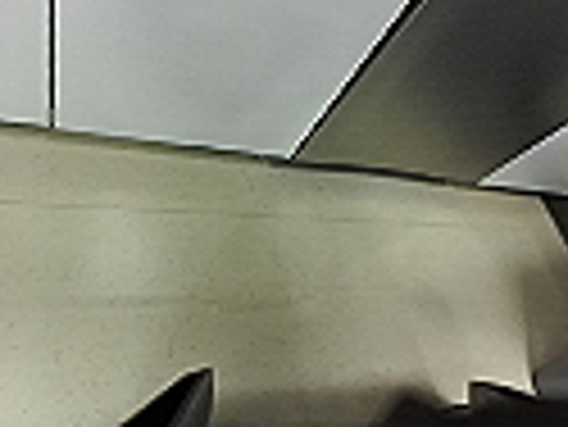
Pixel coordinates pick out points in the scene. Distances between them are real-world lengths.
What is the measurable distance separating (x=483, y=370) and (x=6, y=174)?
1.10 m

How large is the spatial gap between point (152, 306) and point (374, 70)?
56.7 centimetres

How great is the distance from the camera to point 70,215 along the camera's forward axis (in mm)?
739

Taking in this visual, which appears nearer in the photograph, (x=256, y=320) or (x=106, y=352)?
(x=106, y=352)

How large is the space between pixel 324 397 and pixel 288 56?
61.7 cm

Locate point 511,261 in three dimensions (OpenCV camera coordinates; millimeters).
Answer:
(689, 145, 1275)

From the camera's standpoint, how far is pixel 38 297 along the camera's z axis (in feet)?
2.16

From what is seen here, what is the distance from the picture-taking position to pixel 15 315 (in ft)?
2.08

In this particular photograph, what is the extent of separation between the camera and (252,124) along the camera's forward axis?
798 mm

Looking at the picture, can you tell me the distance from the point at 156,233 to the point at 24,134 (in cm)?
31.4

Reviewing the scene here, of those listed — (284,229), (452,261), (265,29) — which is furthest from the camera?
(452,261)

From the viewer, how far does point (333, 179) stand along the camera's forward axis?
1100mm

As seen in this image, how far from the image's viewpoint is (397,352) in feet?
2.99

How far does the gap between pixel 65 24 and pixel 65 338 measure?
469mm

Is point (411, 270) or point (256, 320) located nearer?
point (256, 320)

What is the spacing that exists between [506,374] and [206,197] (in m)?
0.84

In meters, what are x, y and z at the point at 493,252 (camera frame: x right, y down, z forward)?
(0.627, 0.116, 1.259)

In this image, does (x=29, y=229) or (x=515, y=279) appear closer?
(x=29, y=229)

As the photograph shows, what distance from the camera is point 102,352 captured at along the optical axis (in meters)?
0.66

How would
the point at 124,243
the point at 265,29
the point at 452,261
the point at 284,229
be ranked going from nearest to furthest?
the point at 265,29 < the point at 124,243 < the point at 284,229 < the point at 452,261

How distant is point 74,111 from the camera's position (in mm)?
685

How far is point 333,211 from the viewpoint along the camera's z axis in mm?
1041

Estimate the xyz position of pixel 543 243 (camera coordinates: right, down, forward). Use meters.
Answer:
(0.864, 0.099, 1.404)
